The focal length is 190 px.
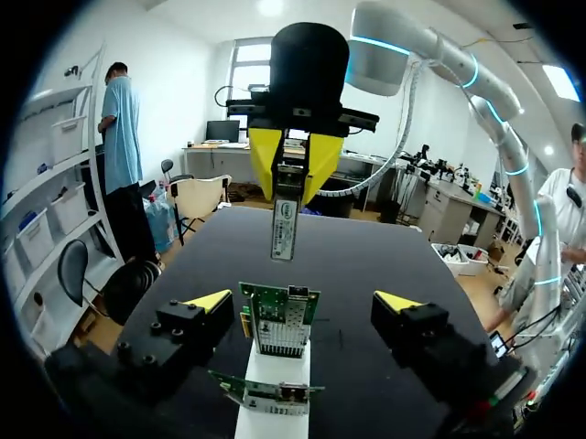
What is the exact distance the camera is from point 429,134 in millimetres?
2237

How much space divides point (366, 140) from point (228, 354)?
9.723 feet

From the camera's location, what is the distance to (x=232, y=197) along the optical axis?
2.678 meters

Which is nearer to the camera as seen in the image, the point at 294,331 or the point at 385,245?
the point at 294,331

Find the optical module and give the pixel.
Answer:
(285, 230)

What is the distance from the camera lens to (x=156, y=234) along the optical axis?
1.318 metres

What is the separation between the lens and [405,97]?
2.169m

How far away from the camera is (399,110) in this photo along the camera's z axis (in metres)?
2.289

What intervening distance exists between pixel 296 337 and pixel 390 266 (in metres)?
0.323

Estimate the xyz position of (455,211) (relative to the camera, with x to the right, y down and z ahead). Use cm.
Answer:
(150.2, -11.8, 143.8)

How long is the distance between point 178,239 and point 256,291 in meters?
1.832

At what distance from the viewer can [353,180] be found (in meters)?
2.414

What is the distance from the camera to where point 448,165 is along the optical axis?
1625mm

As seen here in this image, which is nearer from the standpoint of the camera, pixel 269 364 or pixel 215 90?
pixel 269 364

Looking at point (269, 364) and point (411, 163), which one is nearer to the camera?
point (269, 364)

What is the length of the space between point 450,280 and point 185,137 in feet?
10.134

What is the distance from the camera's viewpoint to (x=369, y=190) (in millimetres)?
2741

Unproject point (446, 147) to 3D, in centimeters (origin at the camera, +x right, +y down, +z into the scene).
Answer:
(228.9, -120.6, 223.5)
